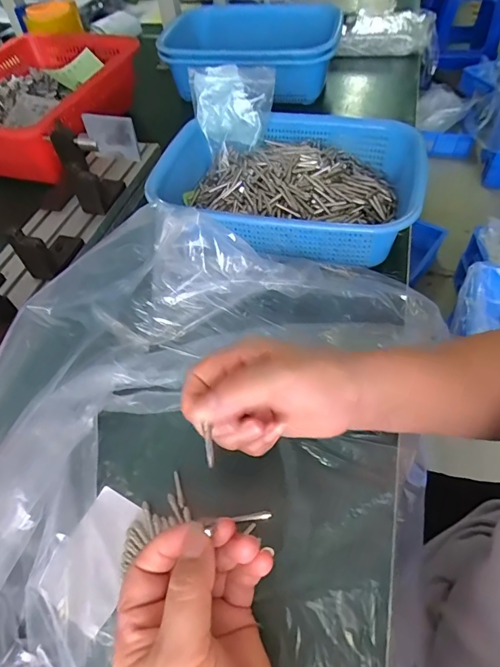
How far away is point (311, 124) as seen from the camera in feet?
1.685

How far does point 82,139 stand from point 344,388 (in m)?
0.443

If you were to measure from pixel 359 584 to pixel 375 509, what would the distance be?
4.7 centimetres

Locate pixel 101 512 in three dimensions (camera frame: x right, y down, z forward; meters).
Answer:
(-0.112, 0.134, 0.314)

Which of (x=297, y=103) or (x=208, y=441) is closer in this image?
(x=208, y=441)

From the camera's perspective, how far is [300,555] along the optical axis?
0.905ft

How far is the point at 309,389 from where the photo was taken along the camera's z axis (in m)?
0.252

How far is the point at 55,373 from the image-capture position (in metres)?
0.292

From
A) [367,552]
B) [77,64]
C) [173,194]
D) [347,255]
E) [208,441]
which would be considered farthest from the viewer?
[77,64]

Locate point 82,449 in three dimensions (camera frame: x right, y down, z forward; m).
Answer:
(-0.125, 0.086, 0.311)

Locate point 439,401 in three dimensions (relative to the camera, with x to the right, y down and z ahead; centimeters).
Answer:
(13.5, 4.9, 29.7)

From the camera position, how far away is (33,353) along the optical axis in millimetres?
278

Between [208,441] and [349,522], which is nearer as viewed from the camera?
[208,441]

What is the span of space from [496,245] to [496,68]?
4.976 ft

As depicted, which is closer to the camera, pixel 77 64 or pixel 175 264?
pixel 175 264

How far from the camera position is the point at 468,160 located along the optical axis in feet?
6.755

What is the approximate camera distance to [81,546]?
295 mm

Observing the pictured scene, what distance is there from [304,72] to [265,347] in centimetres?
55.1

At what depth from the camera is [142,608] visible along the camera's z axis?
226mm

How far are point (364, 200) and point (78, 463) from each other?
1.263 feet

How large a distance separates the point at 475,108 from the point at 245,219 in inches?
76.20

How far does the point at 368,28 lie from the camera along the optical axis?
816mm

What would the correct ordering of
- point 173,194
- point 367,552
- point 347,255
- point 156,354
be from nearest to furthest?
1. point 367,552
2. point 156,354
3. point 347,255
4. point 173,194
